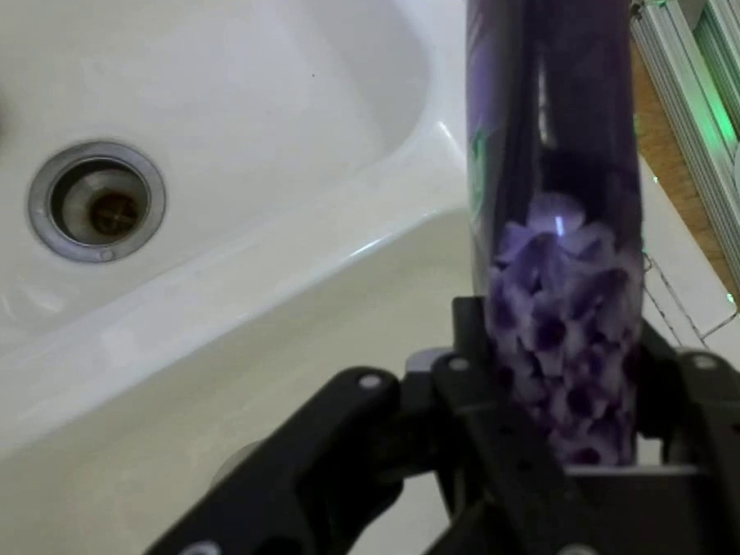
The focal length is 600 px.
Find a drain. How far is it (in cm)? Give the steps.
Position in the image: (96, 191)
Opposite edges: (96, 142), (96, 262)
Span in the image = 262 - 142 = 120 px
Actual span ≈ 11.1 cm
Depth = focal length × actual span / span in the image = 600 × 11.1 / 120 = 55.5 cm
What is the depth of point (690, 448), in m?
0.10
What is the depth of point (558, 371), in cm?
12.7
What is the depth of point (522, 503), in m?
0.08
